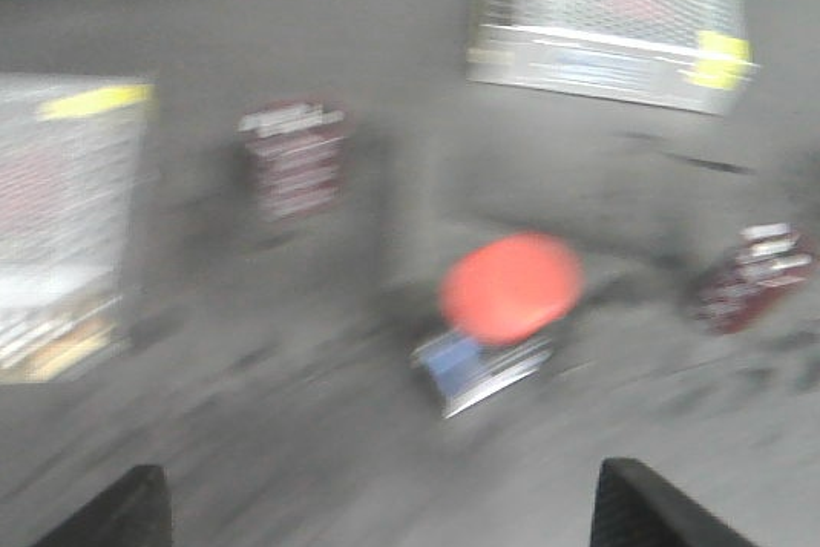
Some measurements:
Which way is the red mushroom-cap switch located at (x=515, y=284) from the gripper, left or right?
Right.

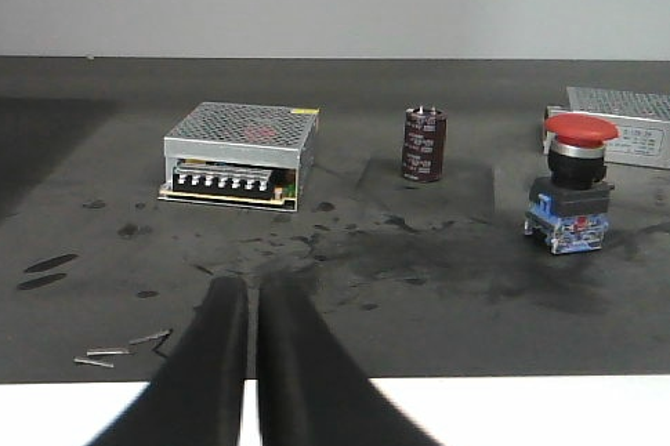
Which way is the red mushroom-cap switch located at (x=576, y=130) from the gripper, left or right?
Right.

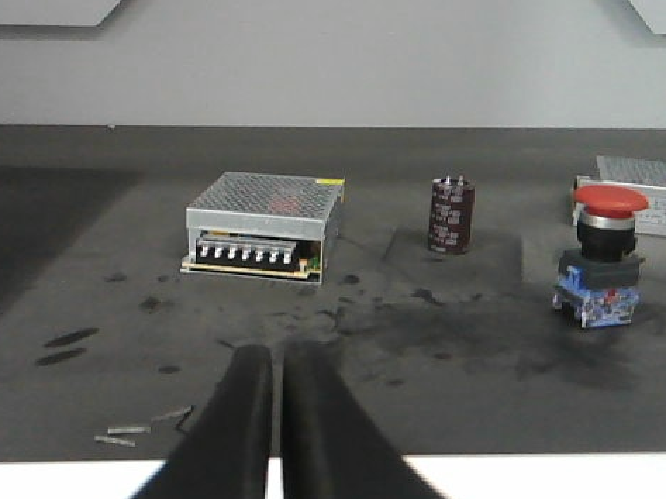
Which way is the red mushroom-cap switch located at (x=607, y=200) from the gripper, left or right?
Right.

